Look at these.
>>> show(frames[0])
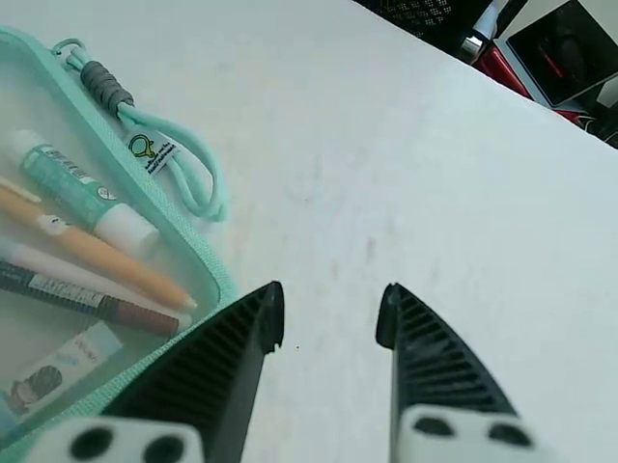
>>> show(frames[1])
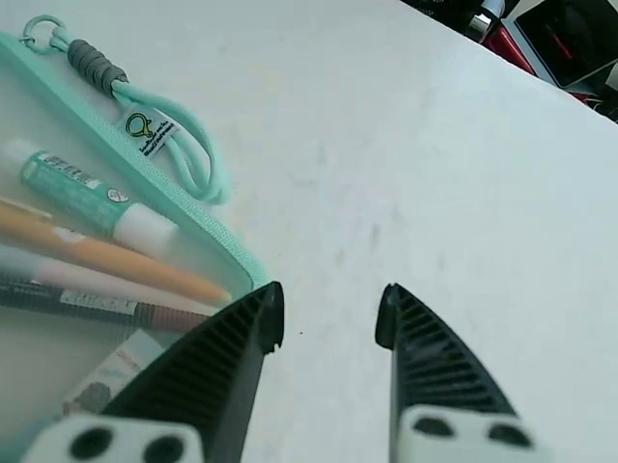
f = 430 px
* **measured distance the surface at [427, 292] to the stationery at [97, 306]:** 7 inches.
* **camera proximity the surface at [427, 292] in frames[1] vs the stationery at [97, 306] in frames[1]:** The stationery at [97, 306] in frames[1].
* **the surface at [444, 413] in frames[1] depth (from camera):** 3 inches.
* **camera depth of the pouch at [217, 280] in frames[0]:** 9 inches.
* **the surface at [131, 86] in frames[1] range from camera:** 10 inches.
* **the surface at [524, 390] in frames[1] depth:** 10 inches.
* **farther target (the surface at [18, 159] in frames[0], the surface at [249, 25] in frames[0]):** The surface at [249, 25] in frames[0].
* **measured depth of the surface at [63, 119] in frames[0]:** 10 inches.
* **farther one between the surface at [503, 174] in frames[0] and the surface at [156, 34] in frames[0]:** The surface at [503, 174] in frames[0].
